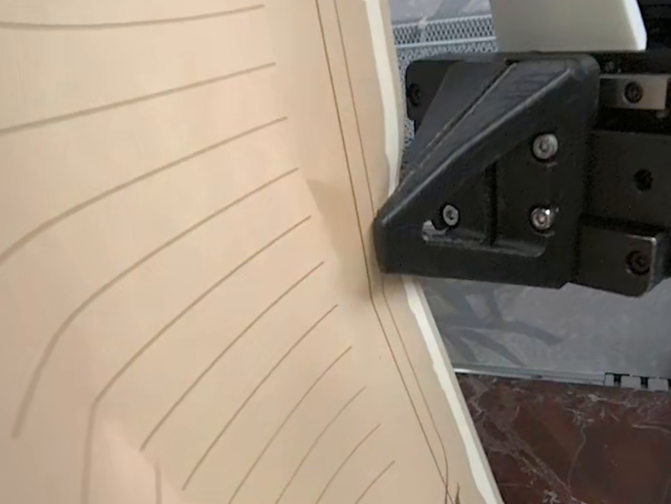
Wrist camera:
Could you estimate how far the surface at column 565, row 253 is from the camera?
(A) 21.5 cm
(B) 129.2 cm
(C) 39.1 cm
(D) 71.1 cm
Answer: A
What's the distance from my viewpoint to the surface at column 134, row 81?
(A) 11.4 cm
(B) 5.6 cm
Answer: A
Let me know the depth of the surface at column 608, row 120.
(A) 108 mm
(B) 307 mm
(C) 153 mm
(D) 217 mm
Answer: D
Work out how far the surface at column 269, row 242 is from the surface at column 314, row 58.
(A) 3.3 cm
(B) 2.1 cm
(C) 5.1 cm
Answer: C
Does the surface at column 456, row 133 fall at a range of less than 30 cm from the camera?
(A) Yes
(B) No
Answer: A
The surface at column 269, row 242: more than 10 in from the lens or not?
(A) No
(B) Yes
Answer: A
